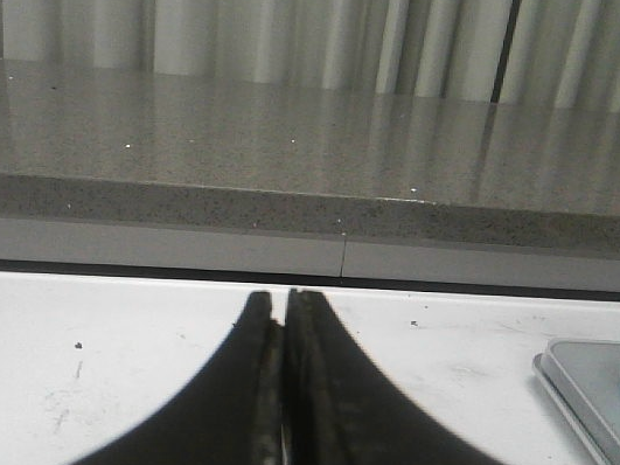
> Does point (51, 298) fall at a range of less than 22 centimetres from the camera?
No
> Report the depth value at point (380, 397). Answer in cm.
7.9 centimetres
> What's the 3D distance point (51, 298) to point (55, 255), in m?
0.054 metres
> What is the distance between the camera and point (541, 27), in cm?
99.1 centimetres
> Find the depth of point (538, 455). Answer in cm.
38.6 centimetres
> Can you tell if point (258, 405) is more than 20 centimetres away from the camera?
No
